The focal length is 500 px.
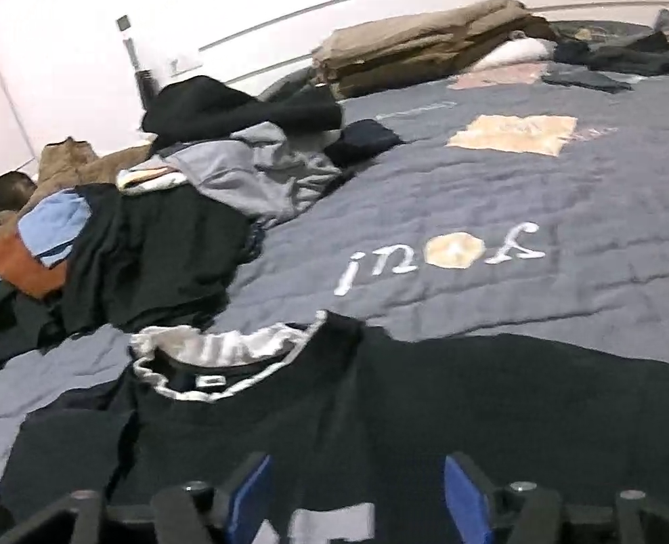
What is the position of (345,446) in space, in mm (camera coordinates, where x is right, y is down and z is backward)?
(6, 102, -284)

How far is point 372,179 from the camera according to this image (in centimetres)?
74.2

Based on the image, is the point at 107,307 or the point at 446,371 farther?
the point at 107,307

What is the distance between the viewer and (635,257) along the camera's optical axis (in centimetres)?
38.3

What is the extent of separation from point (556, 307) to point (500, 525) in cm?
31.8

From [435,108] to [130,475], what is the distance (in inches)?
36.78

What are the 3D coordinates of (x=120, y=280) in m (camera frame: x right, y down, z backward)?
(-0.269, 0.005, -0.597)

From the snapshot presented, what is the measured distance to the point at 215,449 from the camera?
0.324 metres

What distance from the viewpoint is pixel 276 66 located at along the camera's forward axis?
173.2 centimetres

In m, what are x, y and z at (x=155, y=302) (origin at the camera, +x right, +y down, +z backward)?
(-0.193, 0.029, -0.519)

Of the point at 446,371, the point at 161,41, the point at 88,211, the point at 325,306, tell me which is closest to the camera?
the point at 446,371

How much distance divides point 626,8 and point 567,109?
0.961 meters

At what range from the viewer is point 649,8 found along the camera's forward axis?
4.243ft

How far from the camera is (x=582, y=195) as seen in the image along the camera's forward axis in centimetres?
50.9

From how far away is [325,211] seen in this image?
676 mm

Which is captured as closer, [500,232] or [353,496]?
[353,496]

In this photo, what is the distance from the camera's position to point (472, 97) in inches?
40.93

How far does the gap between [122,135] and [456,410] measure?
2221 mm

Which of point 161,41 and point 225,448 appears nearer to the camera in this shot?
point 225,448

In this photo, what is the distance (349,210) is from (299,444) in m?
0.404

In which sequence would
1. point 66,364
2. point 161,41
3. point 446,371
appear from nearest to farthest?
point 446,371 → point 66,364 → point 161,41

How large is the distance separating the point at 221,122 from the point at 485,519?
744 millimetres

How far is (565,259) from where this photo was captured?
417 mm
